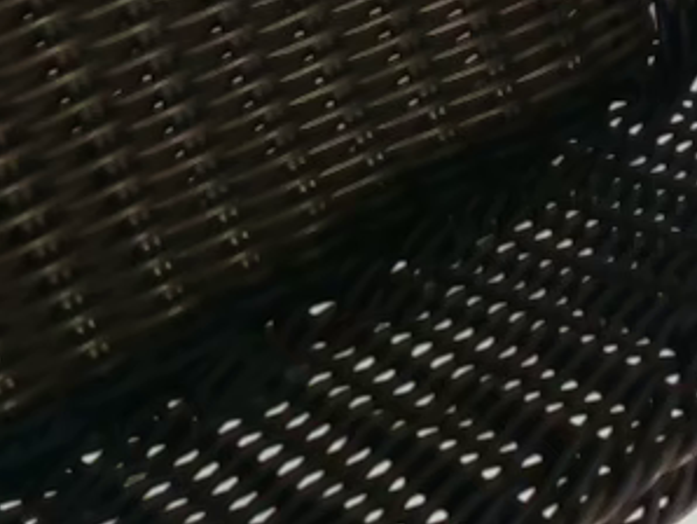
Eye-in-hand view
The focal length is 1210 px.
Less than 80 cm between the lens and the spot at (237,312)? yes
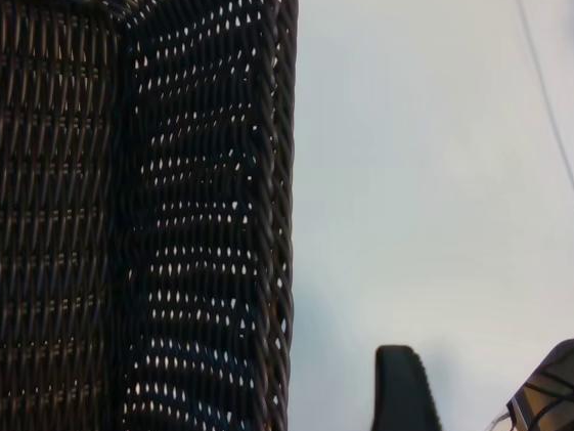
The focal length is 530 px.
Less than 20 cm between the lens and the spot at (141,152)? no
